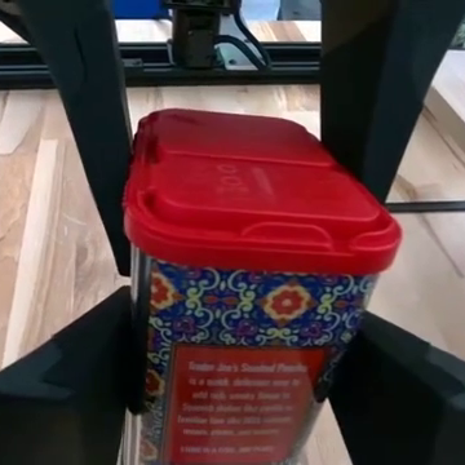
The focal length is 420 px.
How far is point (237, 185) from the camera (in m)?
0.07
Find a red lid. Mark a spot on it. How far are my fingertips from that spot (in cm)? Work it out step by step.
Where the fingertips would meet: at (229, 307), depth ~ 10.9 cm
Red lid: at (246, 202), depth ~ 6.9 cm
Ahead = object depth - fingertip depth = 6.9 - 10.9 = -4.0 cm
Right of the fingertips ~ -0.1 cm
Down from the fingertips ~ -2.4 cm
Distance = sqrt(ahead**2 + right**2 + down**2) = sqrt((-4.0)**2 + (-0.1)**2 + (-2.4)**2) = 4.7 cm
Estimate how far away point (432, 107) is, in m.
0.25
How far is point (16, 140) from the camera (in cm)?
42.7
